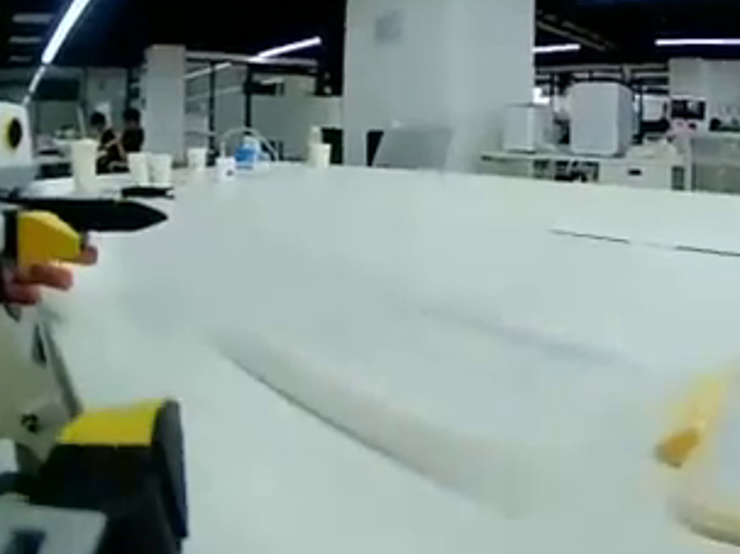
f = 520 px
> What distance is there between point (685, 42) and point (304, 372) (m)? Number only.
5.921
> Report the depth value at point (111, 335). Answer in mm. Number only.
330
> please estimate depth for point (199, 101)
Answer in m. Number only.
5.972
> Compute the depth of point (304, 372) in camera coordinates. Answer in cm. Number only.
29.0
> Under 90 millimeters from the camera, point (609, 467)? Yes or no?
No
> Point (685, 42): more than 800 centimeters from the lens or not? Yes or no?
No
